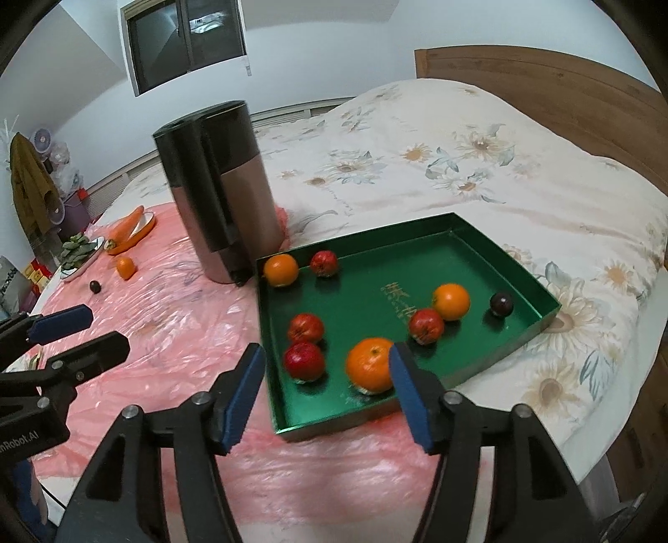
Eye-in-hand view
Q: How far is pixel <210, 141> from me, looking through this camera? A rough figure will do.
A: Around 0.23 m
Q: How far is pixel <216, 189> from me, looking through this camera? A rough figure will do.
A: Around 0.23 m
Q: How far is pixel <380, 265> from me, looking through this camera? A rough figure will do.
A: Around 0.32 m
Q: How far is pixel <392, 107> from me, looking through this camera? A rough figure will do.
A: Around 0.73 m
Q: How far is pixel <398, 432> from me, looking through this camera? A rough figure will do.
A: Around 0.16 m
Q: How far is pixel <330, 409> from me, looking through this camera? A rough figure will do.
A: Around 0.19 m
